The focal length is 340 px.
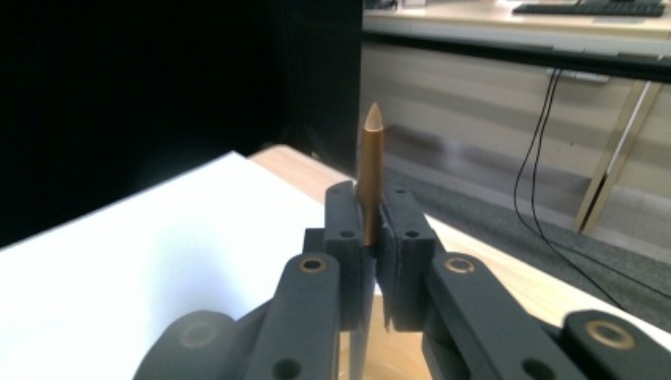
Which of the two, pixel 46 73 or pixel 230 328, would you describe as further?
pixel 46 73

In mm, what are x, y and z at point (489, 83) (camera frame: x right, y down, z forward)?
(606, -418, 1331)

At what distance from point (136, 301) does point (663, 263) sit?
5.416 feet

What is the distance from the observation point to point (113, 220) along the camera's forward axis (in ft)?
1.587

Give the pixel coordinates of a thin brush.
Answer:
(369,170)

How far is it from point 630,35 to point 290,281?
1.311m

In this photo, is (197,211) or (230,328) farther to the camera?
(197,211)

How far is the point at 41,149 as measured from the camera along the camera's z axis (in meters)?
0.710

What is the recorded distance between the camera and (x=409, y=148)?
2064 millimetres

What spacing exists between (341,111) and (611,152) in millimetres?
962

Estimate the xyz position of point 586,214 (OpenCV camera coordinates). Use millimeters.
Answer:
(983, 94, 1328)

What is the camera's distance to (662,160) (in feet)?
3.571

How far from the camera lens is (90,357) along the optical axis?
314 millimetres

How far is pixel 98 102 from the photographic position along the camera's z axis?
2.467 ft

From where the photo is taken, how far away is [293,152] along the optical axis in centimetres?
66.4

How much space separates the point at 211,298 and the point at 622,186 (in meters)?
1.423

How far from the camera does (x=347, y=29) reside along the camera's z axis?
1.224 meters

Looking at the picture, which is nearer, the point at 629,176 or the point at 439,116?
the point at 629,176
